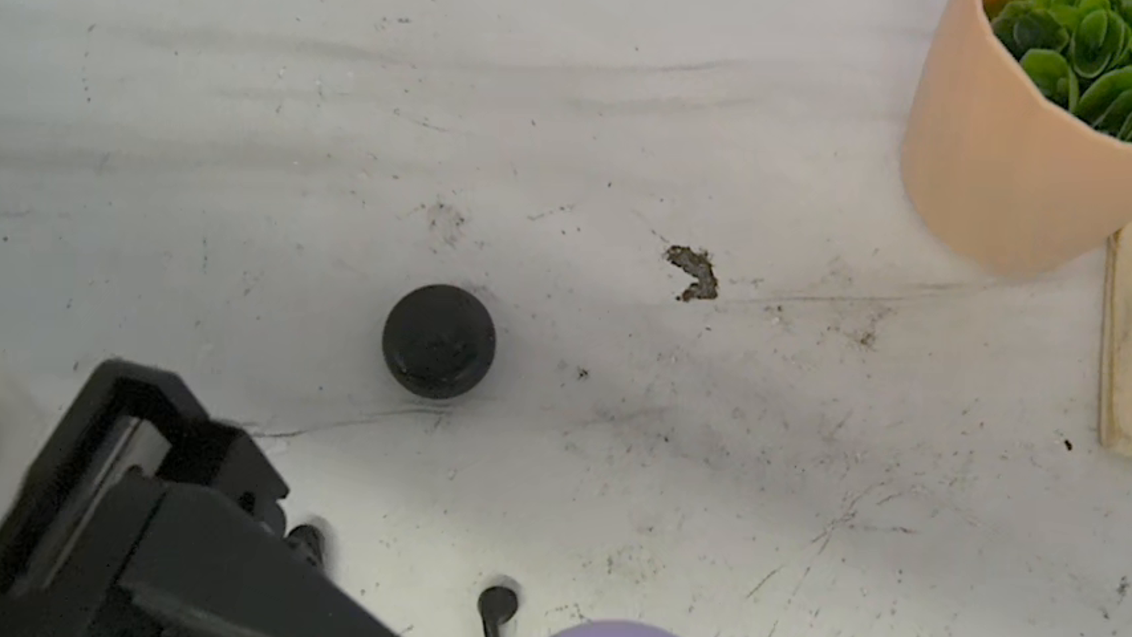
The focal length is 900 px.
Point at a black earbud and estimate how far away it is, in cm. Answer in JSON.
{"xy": [491, 623], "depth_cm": 36.5}
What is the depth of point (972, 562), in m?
0.402
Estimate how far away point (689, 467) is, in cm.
40.3
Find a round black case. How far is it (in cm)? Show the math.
Location: (438, 344)
Opposite edges: (439, 284), (439, 400)
Apparent size = 400 − 284 = 116 px
Actual size ≈ 4.9 cm
Depth = focal length × actual size / apparent size = 900 × 4.9 / 116 = 38.0 cm
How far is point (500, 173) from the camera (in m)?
0.441
